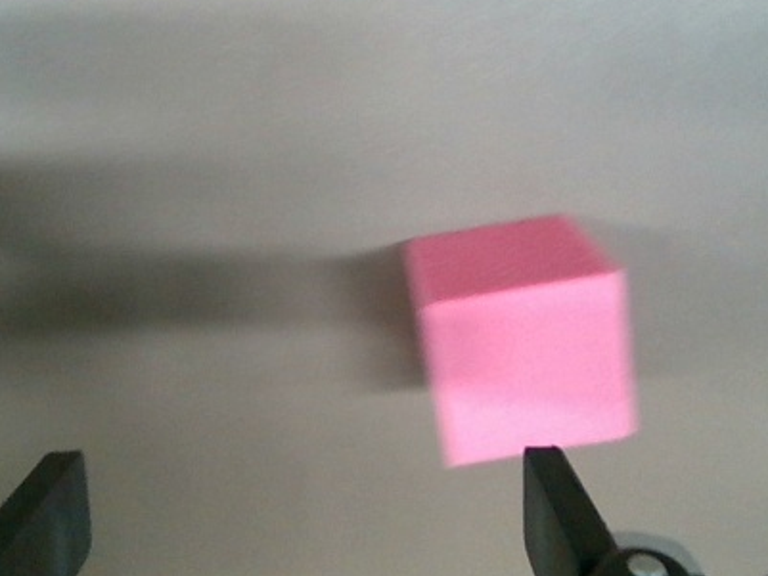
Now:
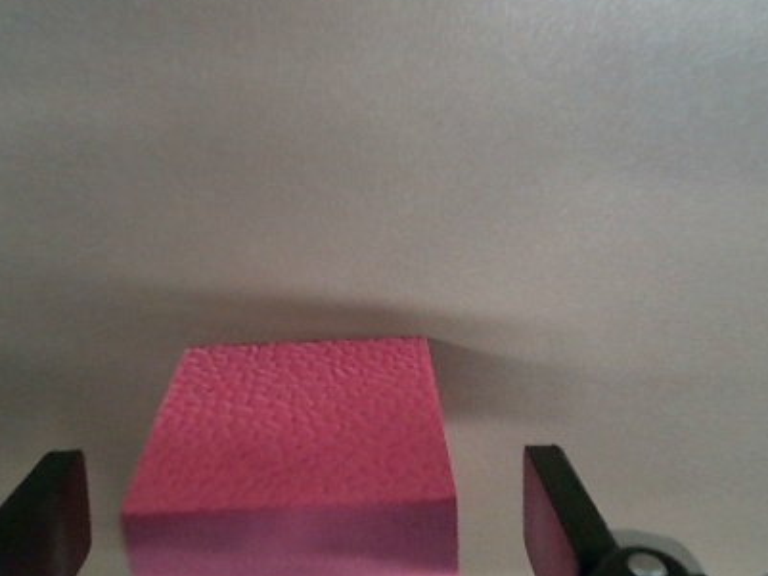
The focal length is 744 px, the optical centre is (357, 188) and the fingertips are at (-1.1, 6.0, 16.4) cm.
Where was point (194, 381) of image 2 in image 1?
[423, 252]
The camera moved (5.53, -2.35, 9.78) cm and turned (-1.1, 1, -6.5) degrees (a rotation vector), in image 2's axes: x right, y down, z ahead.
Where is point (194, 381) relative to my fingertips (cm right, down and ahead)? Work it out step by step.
In image 1: (423, 252)
Lens distortion: small
Corrected for the turn = (423, 252) rotated by (1.1, -1, 6.5) degrees = (403, 244)
Disparity in x = 403 − 194 = 209 px
Pixels from centre = 403 − 357 = 46 px
Depth = (focal length × move right − pixels from centre × move ahead) ÷ disparity = (744 × 5.53 − 46 × 9.78) ÷ 209 = (4114.32 − 449.88) ÷ 209 = 3664.44 ÷ 209 = 17.5 cm
Right of the camera = (x − centre x) × depth ÷ focal length = (194 − 357) × 17.5 ÷ 744 = -3.8 cm
Down from the camera = (y − centre y) × depth ÷ focal length = (381 − 188) × 17.5 ÷ 744 = 4.5 cm
Offset = (right, down, depth) − fingertips = (-3.8, 4.5, 17.5) − (-1.1, 6.0, 16.4) = (-2.7, -1.5, 1.1) cm
Between the fingers? maybe
